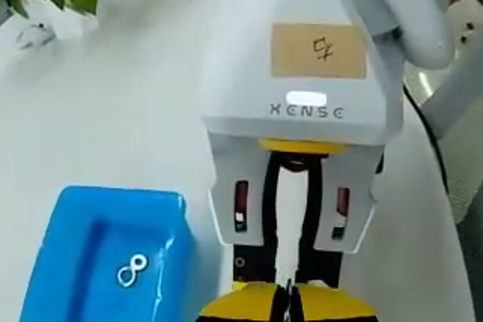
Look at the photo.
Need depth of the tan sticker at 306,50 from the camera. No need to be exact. about 8 centimetres
